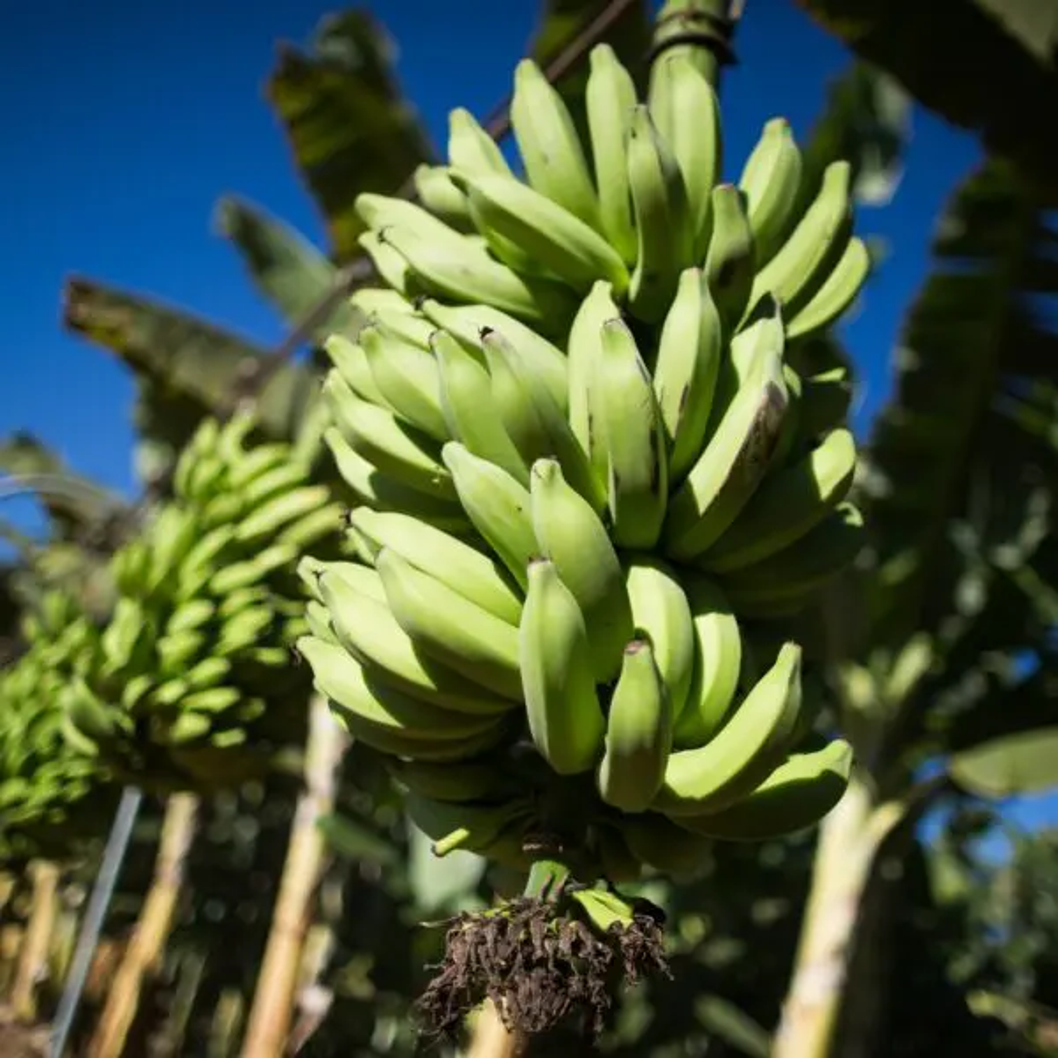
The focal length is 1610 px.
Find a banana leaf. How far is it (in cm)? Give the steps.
Pixel: (186, 357)
Opposite edges: (64, 300), (307, 411)
Size in the image = √((307 - 64)² + (411 - 300)²) = 267 px
Real size ≈ 60.0 cm
Depth = focal length · real size / size in the image = 1610 · 60.0 / 267 = 361.8 cm
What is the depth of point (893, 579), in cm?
389.3
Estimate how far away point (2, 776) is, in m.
2.349
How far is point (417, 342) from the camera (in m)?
1.849
